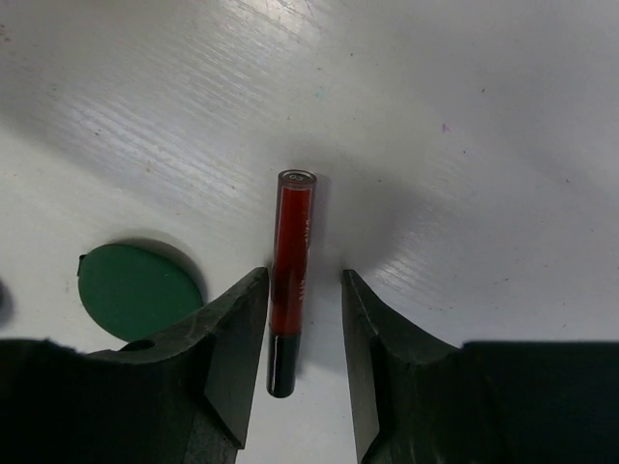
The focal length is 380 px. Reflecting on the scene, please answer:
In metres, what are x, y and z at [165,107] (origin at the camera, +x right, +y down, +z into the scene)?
(-0.050, -0.040, 0.124)

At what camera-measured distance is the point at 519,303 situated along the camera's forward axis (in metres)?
0.15

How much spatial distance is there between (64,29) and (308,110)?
79 millimetres

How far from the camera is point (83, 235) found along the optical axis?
0.15m

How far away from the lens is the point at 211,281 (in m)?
0.16

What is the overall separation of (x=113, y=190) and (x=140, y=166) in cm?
1.6

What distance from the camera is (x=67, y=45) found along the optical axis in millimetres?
118

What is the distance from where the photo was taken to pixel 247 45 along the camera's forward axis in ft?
0.37

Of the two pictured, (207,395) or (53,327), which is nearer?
(207,395)

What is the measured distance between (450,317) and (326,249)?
0.06m

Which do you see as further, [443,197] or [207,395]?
[443,197]

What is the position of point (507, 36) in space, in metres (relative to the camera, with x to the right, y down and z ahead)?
(0.054, -0.055, 0.106)

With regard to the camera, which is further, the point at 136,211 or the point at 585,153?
the point at 136,211

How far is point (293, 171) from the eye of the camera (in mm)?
130

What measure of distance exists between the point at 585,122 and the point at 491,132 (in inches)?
1.09

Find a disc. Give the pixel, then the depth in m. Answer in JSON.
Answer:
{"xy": [135, 290], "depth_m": 0.153}

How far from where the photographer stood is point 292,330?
0.15 metres

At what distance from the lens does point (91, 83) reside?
0.403ft
